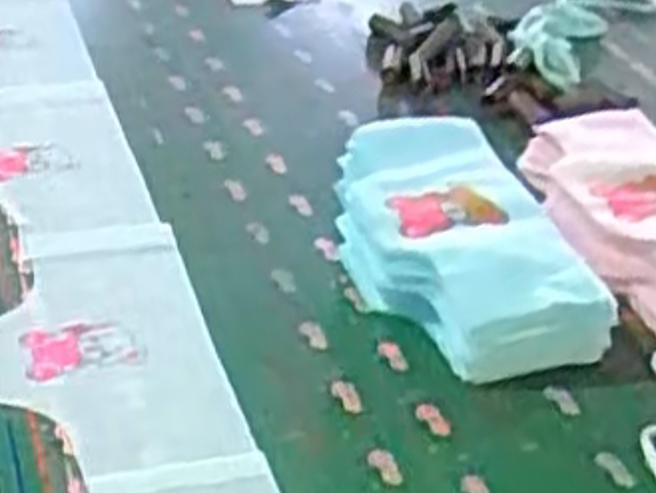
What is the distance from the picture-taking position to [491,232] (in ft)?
3.42

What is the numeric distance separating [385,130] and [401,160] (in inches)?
2.41

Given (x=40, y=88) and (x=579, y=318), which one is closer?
(x=579, y=318)

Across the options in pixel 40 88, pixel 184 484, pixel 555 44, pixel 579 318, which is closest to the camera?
pixel 184 484

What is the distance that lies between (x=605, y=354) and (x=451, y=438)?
146 millimetres

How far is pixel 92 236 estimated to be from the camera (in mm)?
1121

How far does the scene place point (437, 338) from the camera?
102.9cm

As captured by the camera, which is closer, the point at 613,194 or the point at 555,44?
the point at 613,194

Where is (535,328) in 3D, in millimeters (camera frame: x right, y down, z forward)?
(150, 59, 983)

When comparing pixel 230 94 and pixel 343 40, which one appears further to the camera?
pixel 343 40

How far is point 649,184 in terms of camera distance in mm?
1134

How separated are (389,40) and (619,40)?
0.25 metres

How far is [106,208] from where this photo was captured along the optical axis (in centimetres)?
115.2

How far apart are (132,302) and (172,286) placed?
0.125 feet

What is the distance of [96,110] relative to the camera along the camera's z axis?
50.18 inches

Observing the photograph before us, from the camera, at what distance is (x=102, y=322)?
1023mm

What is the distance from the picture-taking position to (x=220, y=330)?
1026 mm

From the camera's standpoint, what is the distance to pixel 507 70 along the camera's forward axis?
140.0cm

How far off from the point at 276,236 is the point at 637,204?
299 millimetres

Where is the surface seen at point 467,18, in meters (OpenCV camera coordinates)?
(0.155, -0.253, 1.483)

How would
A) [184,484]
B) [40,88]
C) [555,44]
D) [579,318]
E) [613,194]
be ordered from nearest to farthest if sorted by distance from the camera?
[184,484], [579,318], [613,194], [40,88], [555,44]

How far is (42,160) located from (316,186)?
0.26 metres

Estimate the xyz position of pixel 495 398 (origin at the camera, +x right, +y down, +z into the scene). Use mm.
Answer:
(121, 110, 986)
